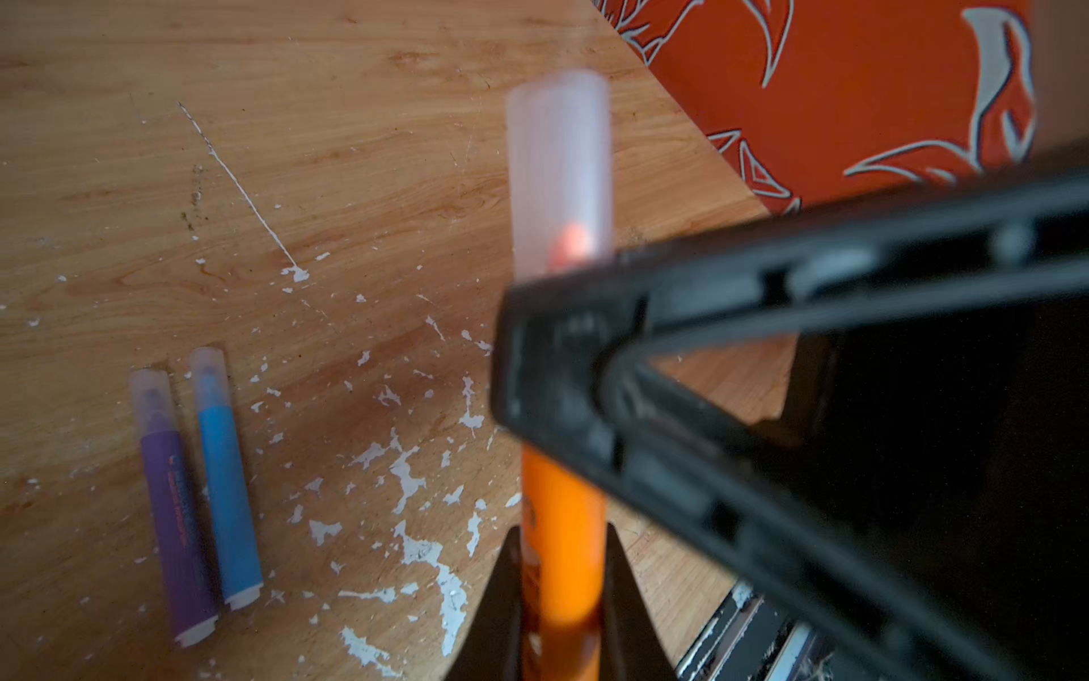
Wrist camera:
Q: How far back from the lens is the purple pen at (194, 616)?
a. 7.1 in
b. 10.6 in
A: a
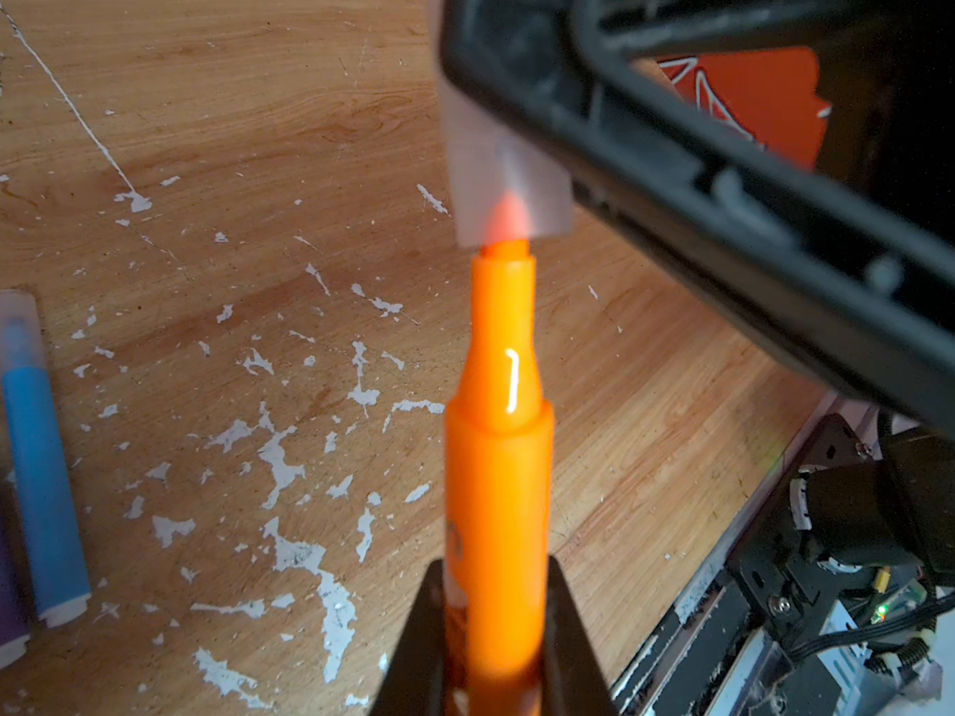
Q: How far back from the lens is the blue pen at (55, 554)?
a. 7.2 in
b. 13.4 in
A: a
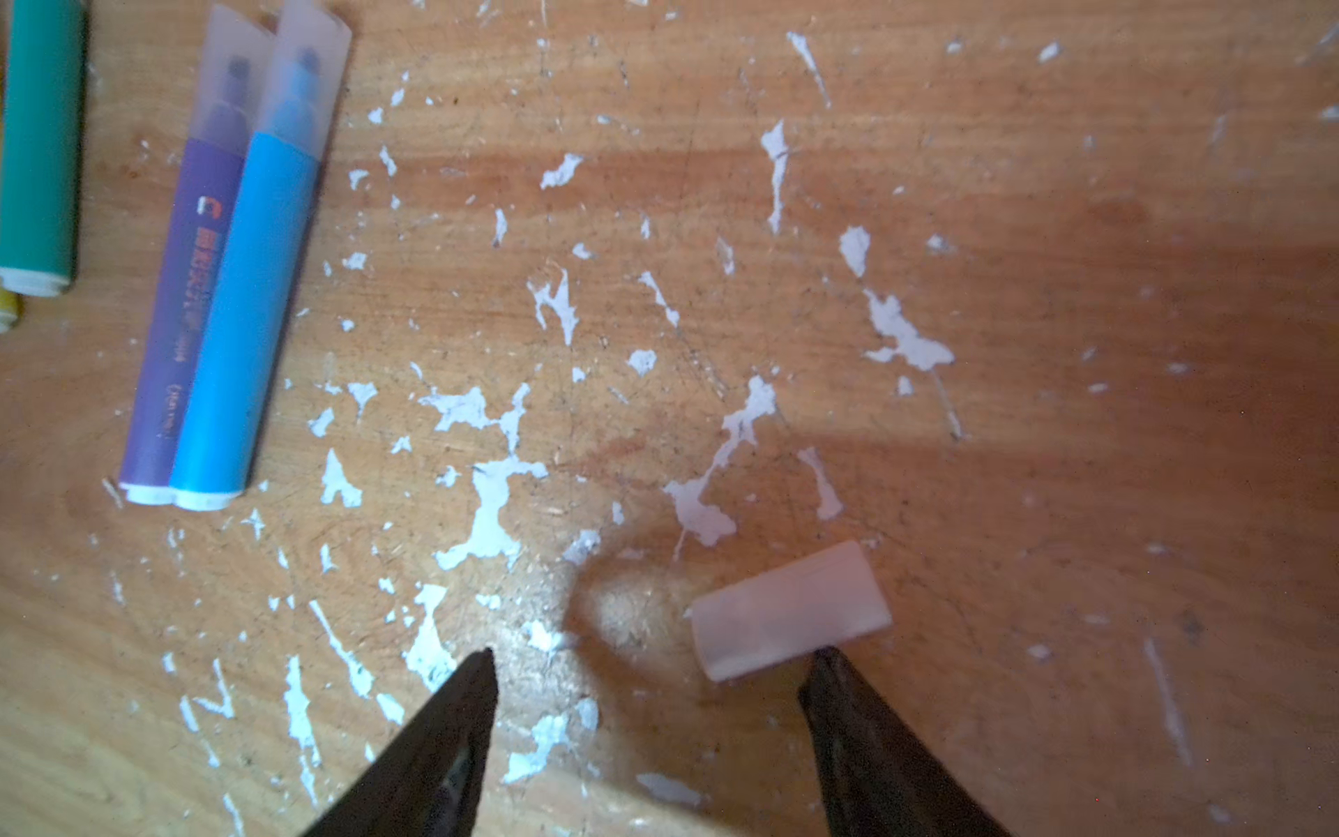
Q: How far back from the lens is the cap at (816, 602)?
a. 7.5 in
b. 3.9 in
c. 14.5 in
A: b
